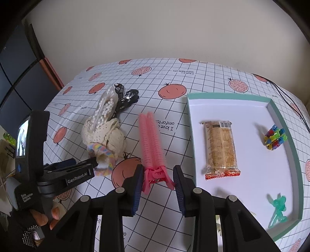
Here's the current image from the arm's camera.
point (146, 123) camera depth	6.3 in
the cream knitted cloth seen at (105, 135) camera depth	7.7 in
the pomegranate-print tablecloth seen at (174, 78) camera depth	12.4 in
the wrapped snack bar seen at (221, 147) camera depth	6.1 in
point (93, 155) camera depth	7.6 in
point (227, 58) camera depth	12.2 in
